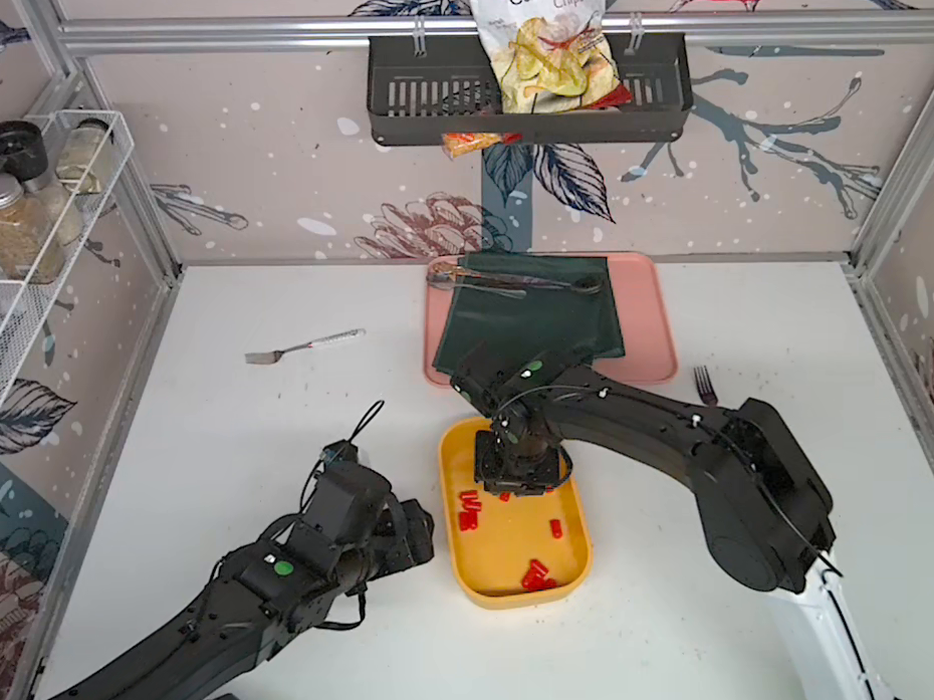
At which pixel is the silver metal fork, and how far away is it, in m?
(272, 357), 1.103 m
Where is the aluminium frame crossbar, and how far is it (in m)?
(77, 32), 0.943 m
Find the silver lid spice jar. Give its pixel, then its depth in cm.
(16, 224), 72.7 cm
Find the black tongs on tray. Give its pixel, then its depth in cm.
(443, 271), 121.3 cm
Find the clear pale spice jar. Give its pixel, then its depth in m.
(79, 148), 0.871 m
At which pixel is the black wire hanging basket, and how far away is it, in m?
(417, 96), 1.081 m
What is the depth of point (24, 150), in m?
0.74
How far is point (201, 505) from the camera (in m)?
0.95
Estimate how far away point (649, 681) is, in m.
0.83
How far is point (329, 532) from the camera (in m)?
0.64
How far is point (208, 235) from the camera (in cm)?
123.4
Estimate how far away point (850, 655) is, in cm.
61.6
